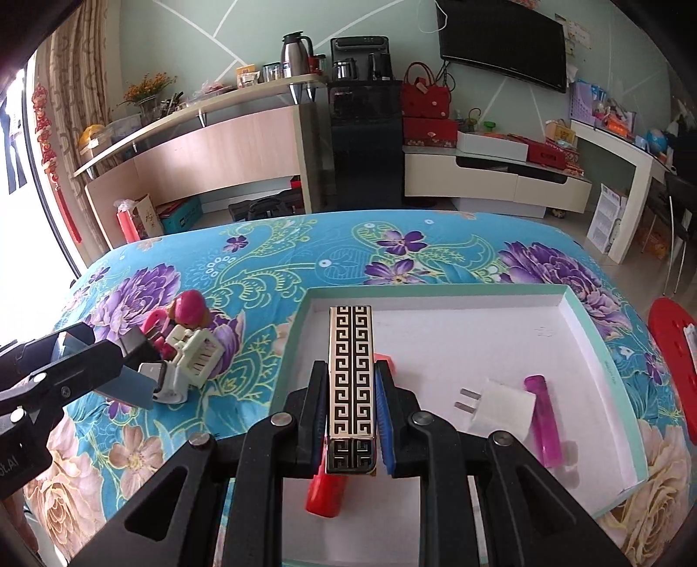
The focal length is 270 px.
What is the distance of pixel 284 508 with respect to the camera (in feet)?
0.444

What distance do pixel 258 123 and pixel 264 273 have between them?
1223 mm

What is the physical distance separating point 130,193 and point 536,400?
1.918m

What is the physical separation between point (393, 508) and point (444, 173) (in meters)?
1.345

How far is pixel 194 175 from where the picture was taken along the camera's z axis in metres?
1.276

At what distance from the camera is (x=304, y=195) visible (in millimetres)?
968

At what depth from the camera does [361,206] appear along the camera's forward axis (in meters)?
1.264

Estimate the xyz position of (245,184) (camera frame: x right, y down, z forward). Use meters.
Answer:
(-0.645, -0.730, 1.494)

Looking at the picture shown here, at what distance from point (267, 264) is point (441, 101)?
1366mm

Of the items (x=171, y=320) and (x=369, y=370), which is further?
(x=171, y=320)

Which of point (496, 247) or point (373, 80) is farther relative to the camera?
point (373, 80)

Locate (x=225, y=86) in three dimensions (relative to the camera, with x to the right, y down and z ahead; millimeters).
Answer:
(-691, -1204, 1027)

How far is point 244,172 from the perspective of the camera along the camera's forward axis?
1300 millimetres

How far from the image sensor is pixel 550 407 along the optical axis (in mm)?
152

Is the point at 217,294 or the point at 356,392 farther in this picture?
the point at 217,294

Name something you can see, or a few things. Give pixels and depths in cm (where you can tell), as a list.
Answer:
- pink lighter (543, 419): 14.7 cm
- red stool (673, 340)
- red tube (325, 495): 11.6 cm
- white plug (501, 408): 14.7 cm
- white clip (196, 353): 21.7 cm

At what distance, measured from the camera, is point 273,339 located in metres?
0.250

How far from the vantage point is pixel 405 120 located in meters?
1.129
